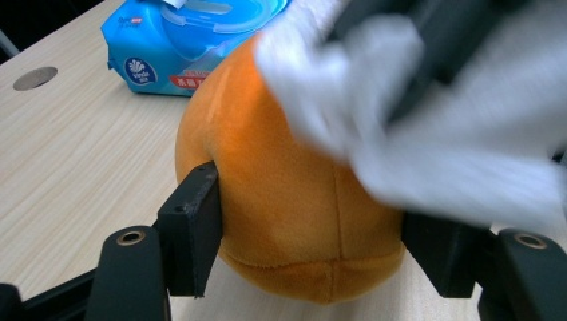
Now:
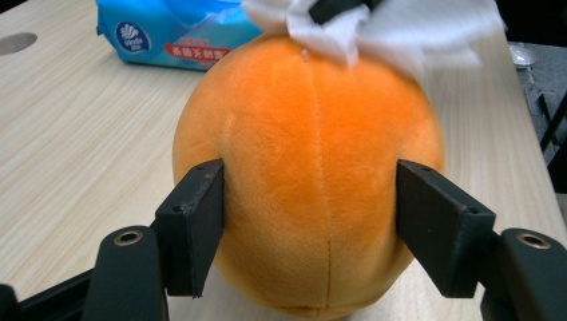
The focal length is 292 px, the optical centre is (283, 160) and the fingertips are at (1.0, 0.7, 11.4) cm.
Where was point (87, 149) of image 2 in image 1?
[100, 181]
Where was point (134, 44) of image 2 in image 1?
[142, 77]
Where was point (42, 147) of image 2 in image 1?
[59, 181]
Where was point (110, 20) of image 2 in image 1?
[119, 56]
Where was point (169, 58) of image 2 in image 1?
[174, 88]
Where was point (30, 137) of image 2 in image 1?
[49, 171]
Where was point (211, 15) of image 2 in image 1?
[211, 48]
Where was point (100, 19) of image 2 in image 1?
[110, 55]
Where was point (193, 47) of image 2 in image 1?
[196, 78]
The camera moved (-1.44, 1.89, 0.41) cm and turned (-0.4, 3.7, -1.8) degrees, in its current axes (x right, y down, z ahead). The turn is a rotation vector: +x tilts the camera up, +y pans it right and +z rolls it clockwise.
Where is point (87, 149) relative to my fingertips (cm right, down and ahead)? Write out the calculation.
Same point in image 1: (100, 181)
Lens distortion: small
Without the rotation = (100, 181) rotated by (0.4, -3.7, 1.8) degrees = (72, 174)
Shift in y = 174 - 149 = 25 px
Pixels from centre = 174 - 160 = 14 px
Depth = (focal length * move down - pixels from centre * move ahead) / shift = (292 * 1.89 - 14 * 0.41) / 25 = (551.88 - 5.74) / 25 = 546.14 / 25 = 21.8 cm
Right of the camera ~ -14.8 cm
Down from the camera ~ -0.9 cm
From the fingertips = (right, down, depth) - fingertips = (-14.8, -0.9, 21.8) - (1.0, 0.7, 11.4) = (-15.8, -1.6, 10.4) cm
Would the fingertips close on that exact spot? no
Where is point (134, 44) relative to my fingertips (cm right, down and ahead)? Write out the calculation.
Same point in image 1: (142, 77)
Lens distortion: small
Without the rotation = (142, 77) rotated by (0.4, -3.7, 1.8) degrees = (120, 67)
Shift in y = 67 - 44 = 23 px
Pixels from centre = 67 - 160 = -93 px
Depth = (focal length * move down - pixels from centre * move ahead) / shift = (292 * 1.89 - (-93) * 0.41) / 23 = (551.88 - (-38.13)) / 23 = 590.01 / 23 = 25.7 cm
Right of the camera ~ -13.3 cm
Down from the camera ~ -10.3 cm
From the fingertips = (right, down, depth) - fingertips = (-13.3, -10.3, 25.7) - (1.0, 0.7, 11.4) = (-14.3, -11.0, 14.3) cm
Would the fingertips close on that exact spot? no
